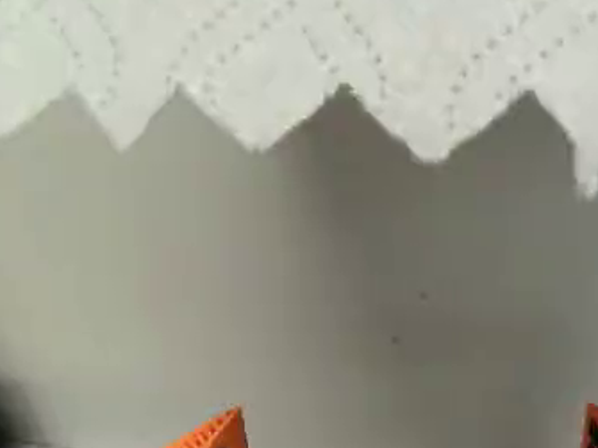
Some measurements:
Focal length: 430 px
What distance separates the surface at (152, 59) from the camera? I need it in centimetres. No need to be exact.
8 centimetres.
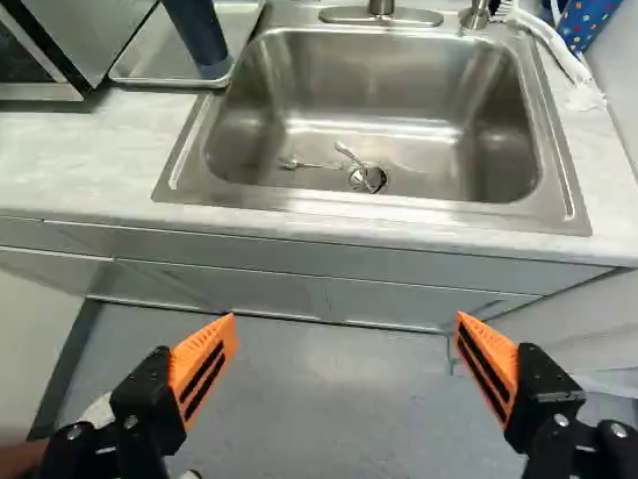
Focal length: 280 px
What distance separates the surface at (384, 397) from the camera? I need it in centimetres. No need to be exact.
95 centimetres.
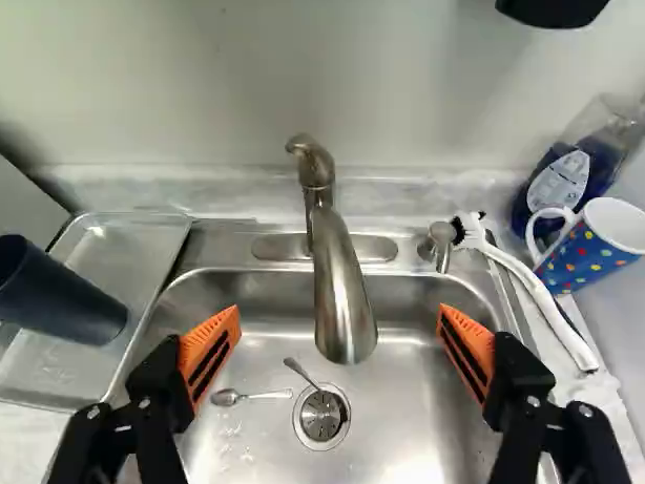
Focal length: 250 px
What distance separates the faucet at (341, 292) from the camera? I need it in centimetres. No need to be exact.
19 centimetres.
